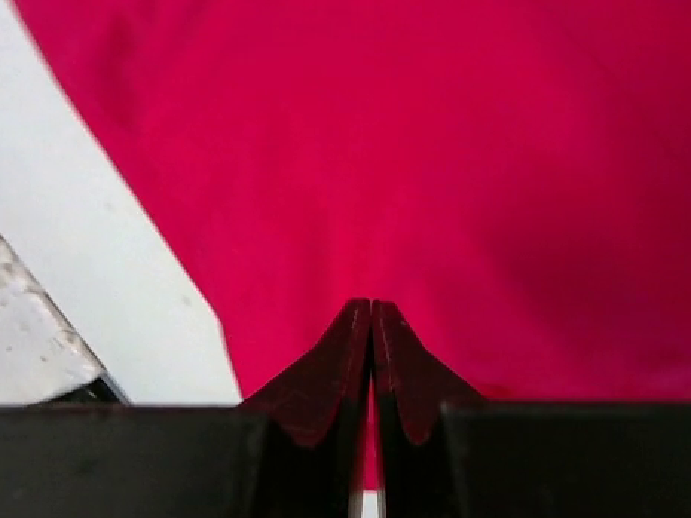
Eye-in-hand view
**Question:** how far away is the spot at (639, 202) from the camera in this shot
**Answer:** 154 mm

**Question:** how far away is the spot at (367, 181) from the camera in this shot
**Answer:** 188 mm

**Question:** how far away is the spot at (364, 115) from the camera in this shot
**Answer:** 177 mm

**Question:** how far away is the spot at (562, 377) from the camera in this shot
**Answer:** 192 mm

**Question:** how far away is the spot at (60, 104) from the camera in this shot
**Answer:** 242 mm

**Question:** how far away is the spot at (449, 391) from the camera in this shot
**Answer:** 86 mm

